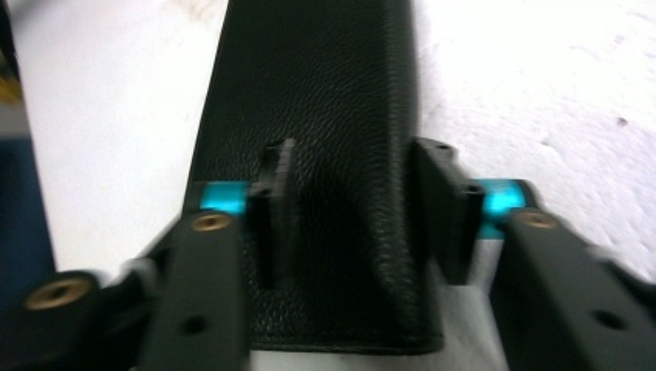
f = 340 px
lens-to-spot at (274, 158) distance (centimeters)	9.6
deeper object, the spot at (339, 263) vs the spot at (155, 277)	spot at (339, 263)
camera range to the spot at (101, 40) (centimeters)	25.8
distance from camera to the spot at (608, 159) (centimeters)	9.4
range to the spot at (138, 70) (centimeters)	21.6
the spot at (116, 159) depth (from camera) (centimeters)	18.2
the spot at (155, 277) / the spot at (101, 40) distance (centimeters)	26.9
